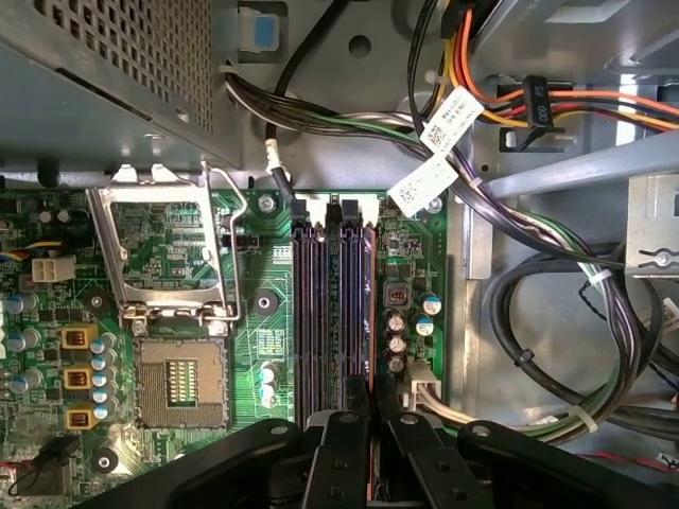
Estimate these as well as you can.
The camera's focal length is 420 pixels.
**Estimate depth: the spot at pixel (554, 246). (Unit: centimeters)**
about 15.0 cm

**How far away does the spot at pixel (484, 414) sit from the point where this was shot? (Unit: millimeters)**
about 207 mm

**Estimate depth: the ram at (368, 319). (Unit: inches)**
about 6.7 in

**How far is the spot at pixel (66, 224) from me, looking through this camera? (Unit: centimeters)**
about 18.1 cm

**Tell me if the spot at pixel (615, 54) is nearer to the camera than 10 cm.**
no

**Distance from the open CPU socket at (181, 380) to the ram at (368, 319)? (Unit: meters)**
about 0.091 m

